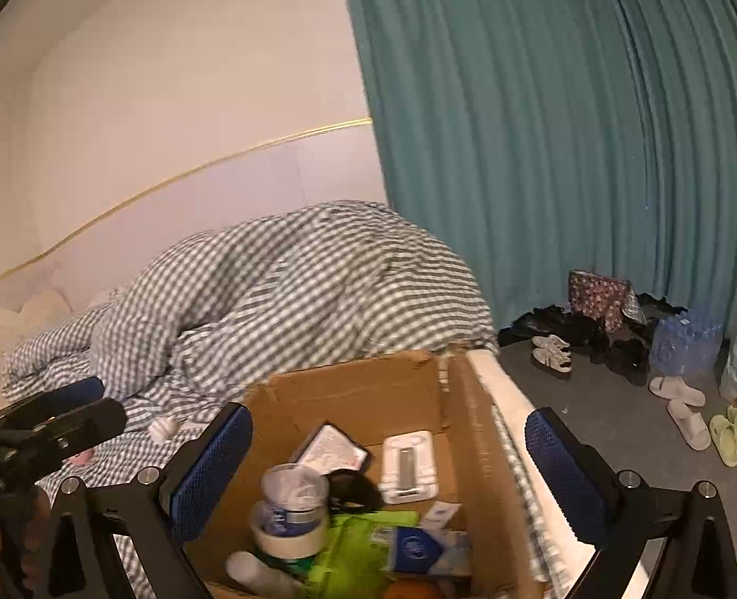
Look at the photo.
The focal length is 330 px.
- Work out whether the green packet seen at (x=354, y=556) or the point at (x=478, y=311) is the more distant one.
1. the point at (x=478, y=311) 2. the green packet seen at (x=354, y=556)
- 1.
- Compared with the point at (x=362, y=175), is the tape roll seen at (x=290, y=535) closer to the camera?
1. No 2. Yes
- 2.
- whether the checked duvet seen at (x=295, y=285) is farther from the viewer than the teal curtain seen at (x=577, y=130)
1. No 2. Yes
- 1.
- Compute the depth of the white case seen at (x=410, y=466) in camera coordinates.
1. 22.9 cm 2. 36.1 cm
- 2.
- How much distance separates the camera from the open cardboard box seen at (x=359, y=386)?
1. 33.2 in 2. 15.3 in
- 2.
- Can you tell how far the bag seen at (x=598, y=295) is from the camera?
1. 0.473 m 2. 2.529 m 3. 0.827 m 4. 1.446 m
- 4.
